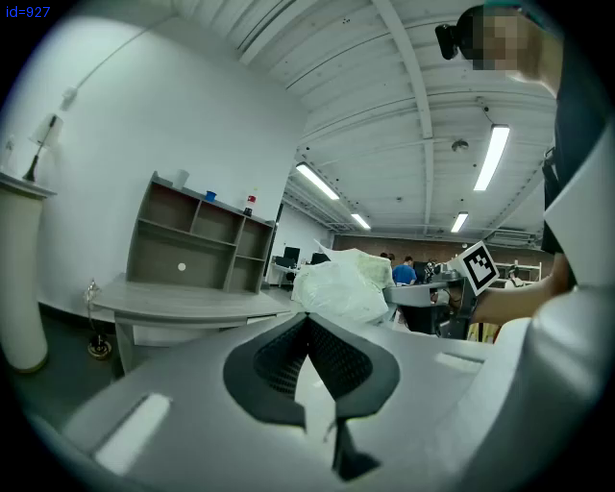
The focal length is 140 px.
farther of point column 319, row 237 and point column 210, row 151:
point column 319, row 237
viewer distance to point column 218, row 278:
0.95 meters
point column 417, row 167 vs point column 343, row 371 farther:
point column 417, row 167
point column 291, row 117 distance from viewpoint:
1.32 meters
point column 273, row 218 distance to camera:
1.29 meters
